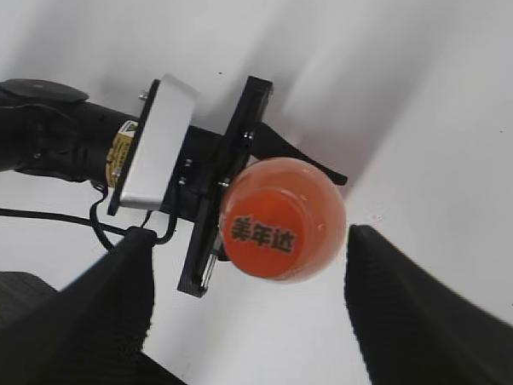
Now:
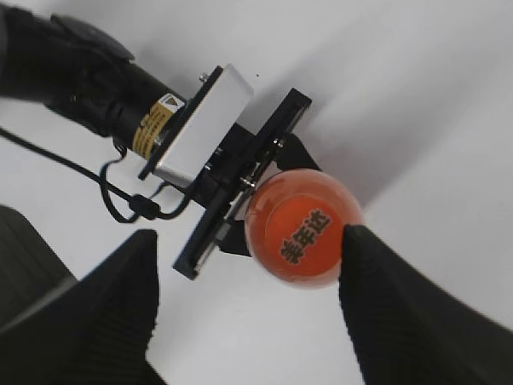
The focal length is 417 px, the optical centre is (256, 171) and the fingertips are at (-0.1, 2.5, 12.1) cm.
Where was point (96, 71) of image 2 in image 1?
[51, 122]
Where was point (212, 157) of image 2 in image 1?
[182, 170]
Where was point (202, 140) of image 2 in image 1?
[160, 159]
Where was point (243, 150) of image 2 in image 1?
[214, 154]
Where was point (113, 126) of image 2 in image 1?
[84, 169]
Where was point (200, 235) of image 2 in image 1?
[196, 250]
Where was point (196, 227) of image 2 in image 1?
[190, 243]
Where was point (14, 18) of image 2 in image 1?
out of view
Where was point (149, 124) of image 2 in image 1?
[115, 157]
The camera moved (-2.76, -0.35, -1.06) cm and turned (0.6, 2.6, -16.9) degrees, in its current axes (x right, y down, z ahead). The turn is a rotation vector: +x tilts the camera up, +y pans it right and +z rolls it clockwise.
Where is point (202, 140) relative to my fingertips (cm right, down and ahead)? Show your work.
Match in image 1: (160, 159)
Lens distortion: small
With the camera's turn undone = (160, 159) rotated by (-0.6, -2.6, 16.9) degrees = (147, 133)
Disparity in x = 147 − 202 = -55 px
Pixels from centre = 147 − 256 = -109 px
Depth = (focal length × move right − pixels from centre × move ahead) ÷ disparity = (417 × (-2.76) − (-109) × (-1.06)) ÷ (-55) = (-1150.92 − 115.54) ÷ (-55) = -1266.46 ÷ (-55) = 23.0 cm
Right of the camera = (x − centre x) × depth ÷ focal length = (202 − 256) × 23.0 ÷ 417 = -3.0 cm
Down from the camera = (y − centre y) × depth ÷ focal length = (140 − 171) × 23.0 ÷ 417 = -1.7 cm
From the fingertips = (right, down, depth) − fingertips = (-3.0, -1.7, 23.0) − (-0.1, 2.5, 12.1) = (-2.9, -4.2, 10.9) cm
Is that point where the fingertips would close? no
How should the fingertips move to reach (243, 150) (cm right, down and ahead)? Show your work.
Match in image 1: (214, 154)
Lens distortion: small
With the camera's turn undone = (214, 154) rotated by (-0.6, -2.6, 16.9) degrees = (201, 144)
Disparity in x = 201 − 243 = -42 px
Pixels from centre = 201 − 256 = -55 px
Depth = (focal length × move right − pixels from centre × move ahead) ÷ disparity = (417 × (-2.76) − (-55) × (-1.06)) ÷ (-42) = (-1150.92 − 58.3) ÷ (-42) = -1209.22 ÷ (-42) = 28.8 cm
Right of the camera = (x − centre x) × depth ÷ focal length = (243 − 256) × 28.8 ÷ 417 = -0.9 cm
Down from the camera = (y − centre y) × depth ÷ focal length = (150 − 171) × 28.8 ÷ 417 = -1.5 cm
From the fingertips = (right, down, depth) − fingertips = (-0.9, -1.5, 28.8) − (-0.1, 2.5, 12.1) = (-0.8, -4.0, 16.7) cm
Is that point where the fingertips would close? no
